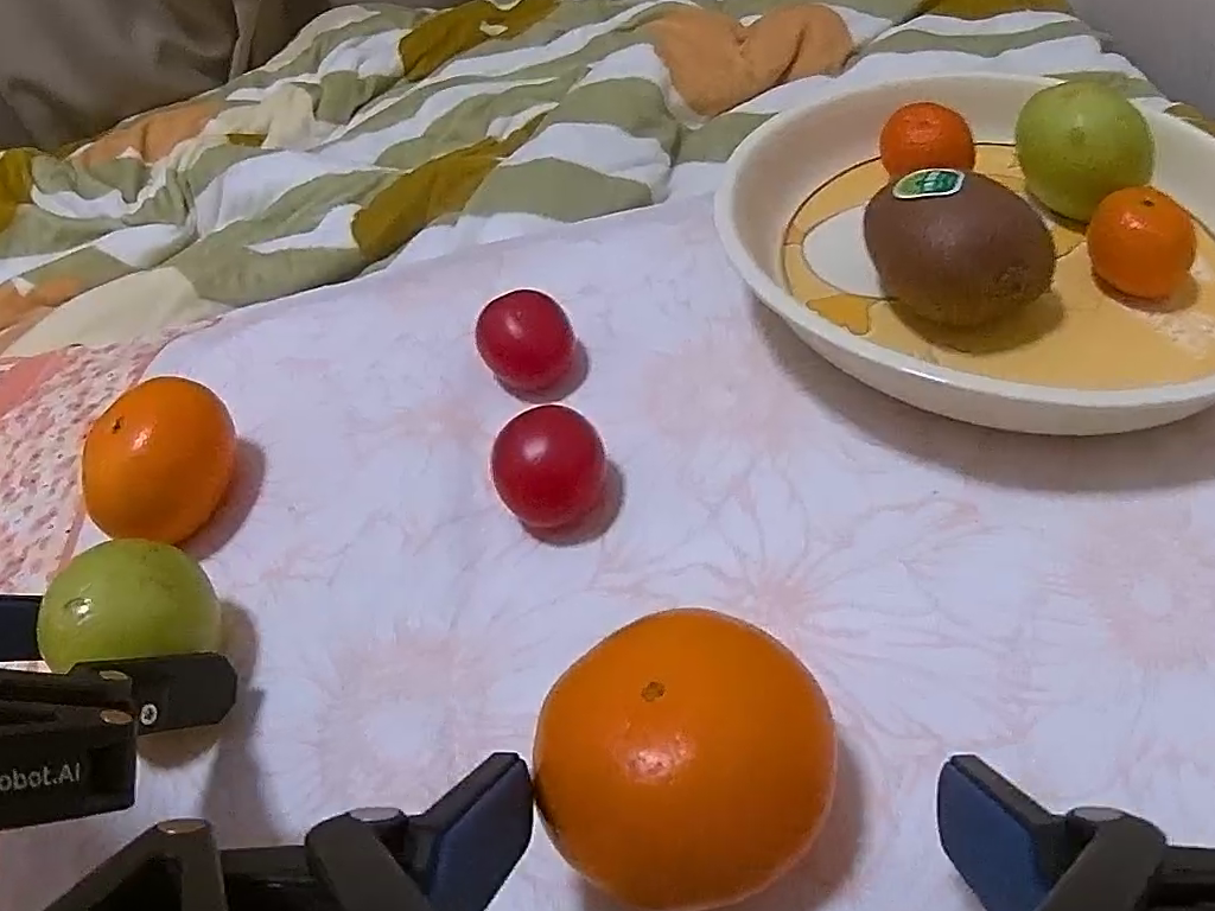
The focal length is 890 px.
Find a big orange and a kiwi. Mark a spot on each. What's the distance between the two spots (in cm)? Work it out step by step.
Big orange: at (687, 743), depth: about 14.9 cm
Kiwi: at (956, 244), depth: about 23.3 cm
Difference in the image plane: about 13.9 cm
Depth difference = 23.3 - 14.9 = 8.4 cm
Straight-line distance = sqrt(difference in the image plane^2 + depth difference^2) = sqrt(13.9^2 + 8.4^2) = 16.2 cm
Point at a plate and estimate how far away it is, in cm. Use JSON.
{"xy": [792, 197], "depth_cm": 30.3}
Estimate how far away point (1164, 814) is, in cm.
17.4
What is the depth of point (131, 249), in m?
0.759
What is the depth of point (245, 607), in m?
0.238
